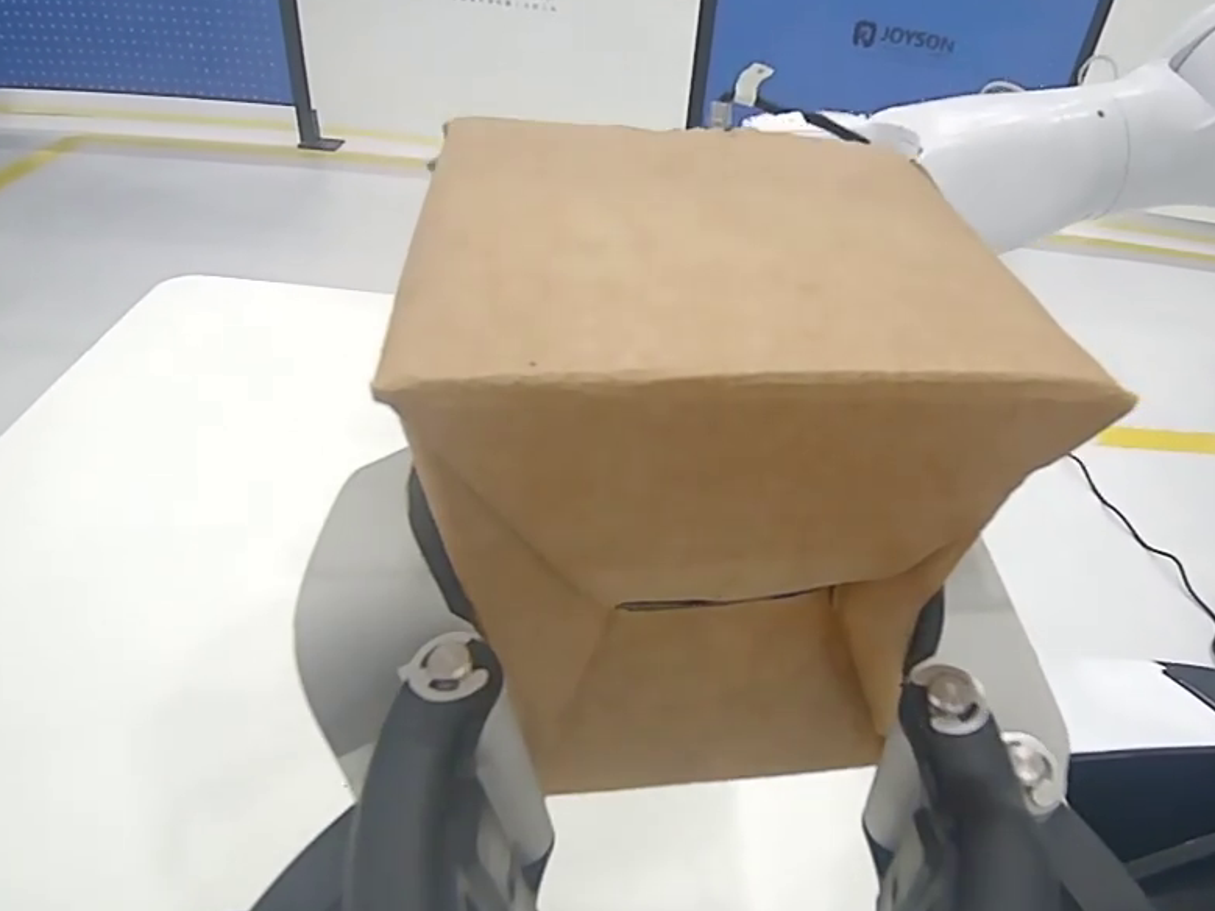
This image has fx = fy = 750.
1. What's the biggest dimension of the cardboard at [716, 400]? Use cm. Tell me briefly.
Taking its longest dimension, the cardboard at [716, 400] measures about 10.5 cm.
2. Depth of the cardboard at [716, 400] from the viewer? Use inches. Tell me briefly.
Seen from the camera, the cardboard at [716, 400] lies at a depth of 2.9 in.
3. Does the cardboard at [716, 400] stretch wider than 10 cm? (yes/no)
No
